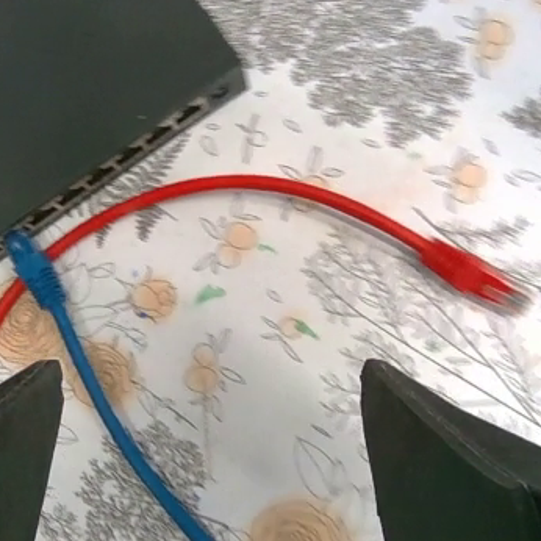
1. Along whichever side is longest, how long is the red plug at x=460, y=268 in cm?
I'd say 5 cm.
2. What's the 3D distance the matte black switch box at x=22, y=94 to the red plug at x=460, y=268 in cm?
~18 cm
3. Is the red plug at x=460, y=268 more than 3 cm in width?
no
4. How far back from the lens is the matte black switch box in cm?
Estimated at 25 cm.
